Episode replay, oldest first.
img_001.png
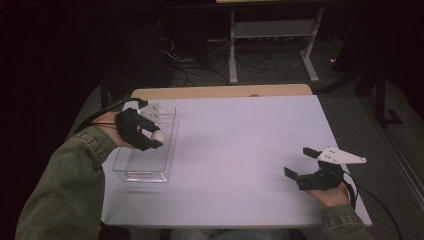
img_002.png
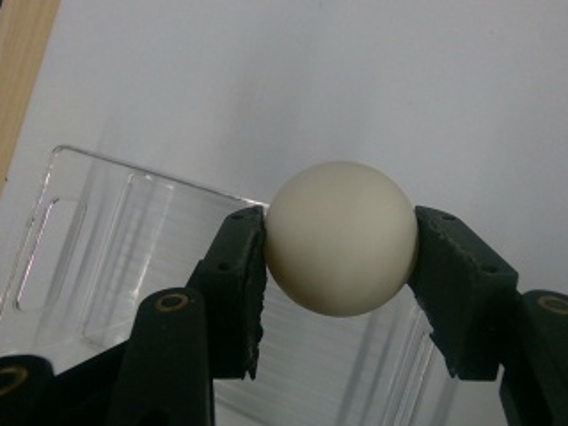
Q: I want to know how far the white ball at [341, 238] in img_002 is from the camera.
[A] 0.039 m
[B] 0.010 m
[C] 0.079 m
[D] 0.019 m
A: C
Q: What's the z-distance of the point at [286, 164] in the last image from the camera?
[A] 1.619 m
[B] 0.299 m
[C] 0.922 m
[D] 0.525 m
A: B
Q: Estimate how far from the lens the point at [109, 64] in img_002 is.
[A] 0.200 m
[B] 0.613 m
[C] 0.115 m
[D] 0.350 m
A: D
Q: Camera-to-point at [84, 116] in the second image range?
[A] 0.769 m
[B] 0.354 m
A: B
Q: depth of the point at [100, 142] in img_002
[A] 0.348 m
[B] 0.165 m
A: A
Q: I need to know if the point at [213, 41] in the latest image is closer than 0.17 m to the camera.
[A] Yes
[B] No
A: B
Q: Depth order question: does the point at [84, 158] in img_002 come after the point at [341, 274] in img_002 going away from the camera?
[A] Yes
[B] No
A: A
